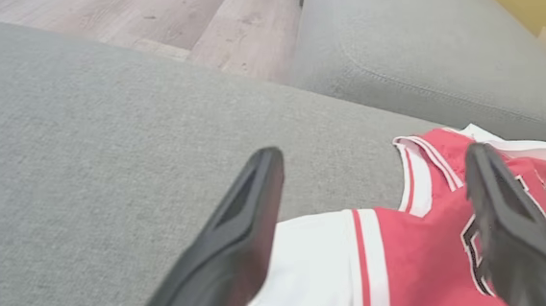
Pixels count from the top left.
real distance the point at (214,190) to the point at (12,187) (m)	0.103
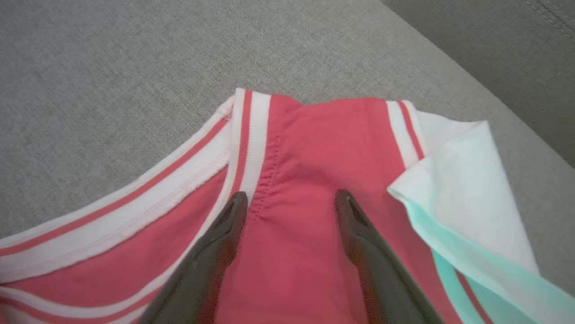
real distance the point at (451,92) to the point at (103,85) (m)	0.194
